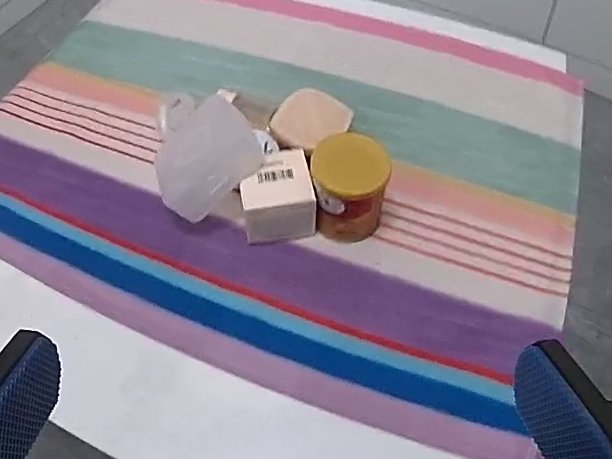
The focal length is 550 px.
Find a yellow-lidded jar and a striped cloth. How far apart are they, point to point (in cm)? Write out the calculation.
Yellow-lidded jar: at (348, 165), depth ≈ 38.4 cm
Striped cloth: at (402, 334), depth ≈ 36.6 cm
Gap in the image plane ≈ 12.3 cm
Depth gap = 38.4 - 36.6 = 1.8 cm
Straight-line distance = √(gap in the image plane² + depth gap²) = √(12.3² + 1.8²) = 12.4 cm
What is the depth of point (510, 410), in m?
0.32
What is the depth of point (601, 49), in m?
1.11
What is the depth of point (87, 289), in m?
0.39
